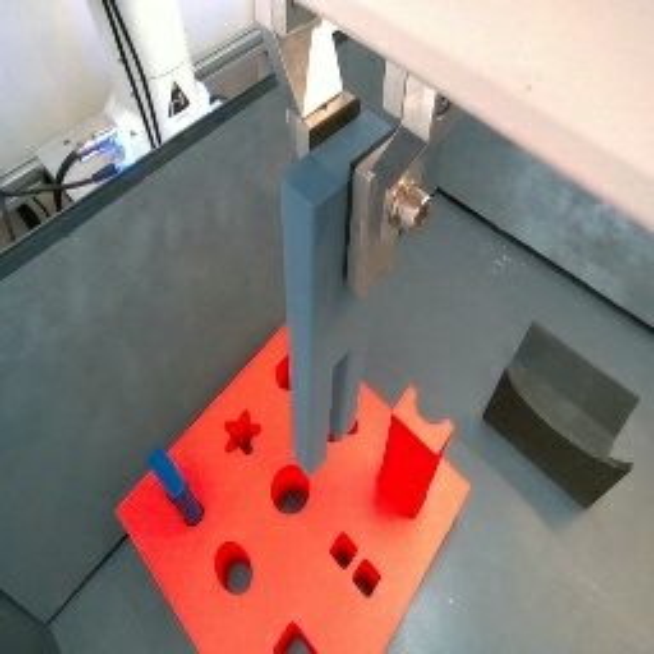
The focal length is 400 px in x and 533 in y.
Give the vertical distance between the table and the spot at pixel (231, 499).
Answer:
50 mm
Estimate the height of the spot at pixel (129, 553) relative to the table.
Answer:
0 mm
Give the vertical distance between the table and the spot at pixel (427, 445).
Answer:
151 mm
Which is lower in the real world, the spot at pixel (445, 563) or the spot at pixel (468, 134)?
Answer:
the spot at pixel (445, 563)
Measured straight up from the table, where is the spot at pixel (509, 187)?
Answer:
40 mm
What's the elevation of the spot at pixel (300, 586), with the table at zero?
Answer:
50 mm
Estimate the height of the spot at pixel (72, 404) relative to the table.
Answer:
89 mm
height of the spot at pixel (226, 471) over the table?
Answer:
49 mm
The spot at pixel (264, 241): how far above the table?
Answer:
82 mm
